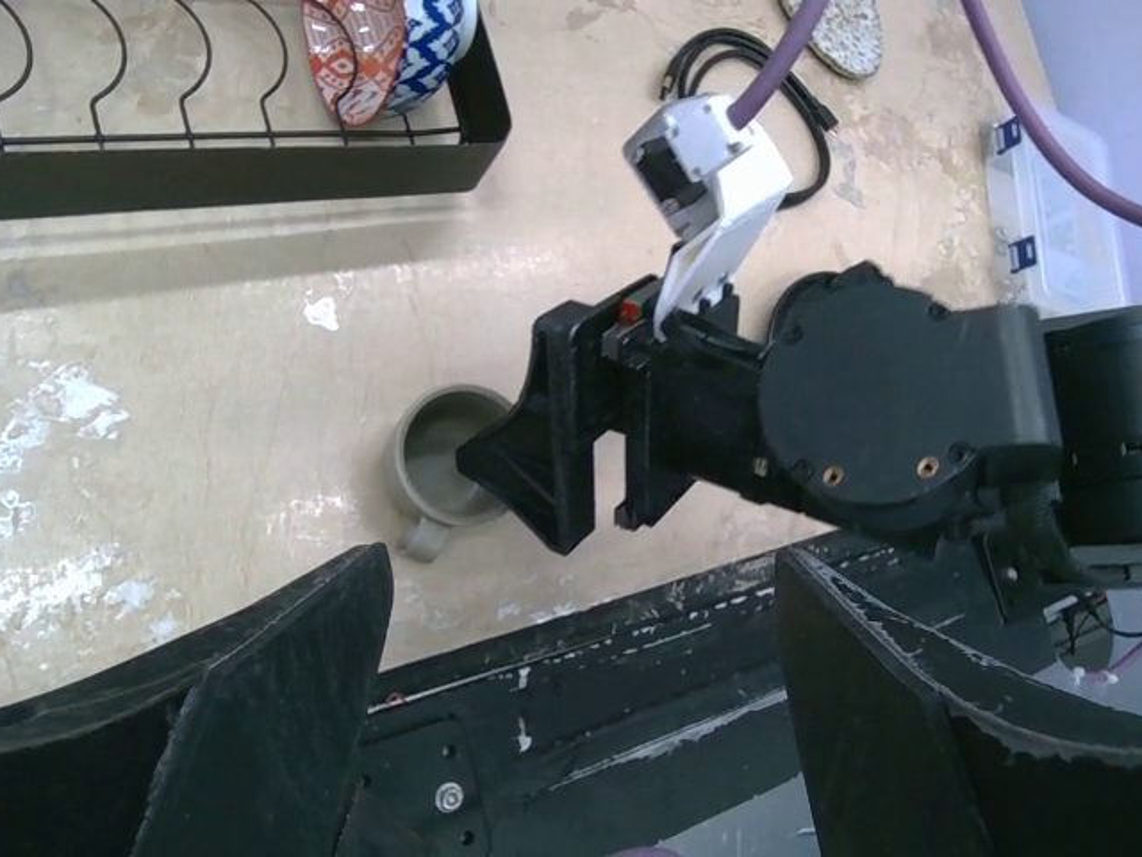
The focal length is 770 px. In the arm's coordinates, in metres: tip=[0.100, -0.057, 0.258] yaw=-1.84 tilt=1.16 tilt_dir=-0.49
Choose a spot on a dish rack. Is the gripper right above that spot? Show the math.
Dish rack: at (49, 108)
Where the gripper would land: (354, 607)
Error right in the image ≈ -0.157 m
Error up in the image ≈ 0.215 m
Image right, in the arm's axes = (cos(yaw), sin(yaw)) = (cos(-1.84), sin(-1.84)) = (-0.266, -0.964)
Image up, in the arm's axes = (-sin(yaw), cos(yaw)) = (0.964, -0.266)
Move = error right × image right + error up × image up = -0.157 × (-0.266, -0.964) + 0.215 × (0.964, -0.266) = (0.249, 0.094) m
New position = tip + move = (0.100, -0.057) + (0.249, 0.094) = (0.349, 0.037) m
Length of the move = √(0.249² + 0.094²) = 0.266 m
Lined up (within 0.02 m)? 0.266 ≥ 0.02, so no
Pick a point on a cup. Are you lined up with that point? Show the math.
Cup: at (438, 495)
Where the gripper would land: (354, 607)
Error right in the image ≈ 0.034 m
Error up in the image ≈ 0.056 m
Image right, in the arm's axes = (cos(yaw), sin(yaw)) = (cos(-1.84), sin(-1.84)) = (-0.266, -0.964)
Image up, in the arm's axes = (-sin(yaw), cos(yaw)) = (0.964, -0.266)
Move = error right × image right + error up × image up = 0.034 × (-0.266, -0.964) + 0.056 × (0.964, -0.266) = (0.045, -0.048) m
New position = tip + move = (0.100, -0.057) + (0.045, -0.048) = (0.145, -0.105) m
Length of the move = √(0.045² + (-0.048)²) = 0.066 m
Lined up (within 0.02 m)? 0.066 ≥ 0.02, so no
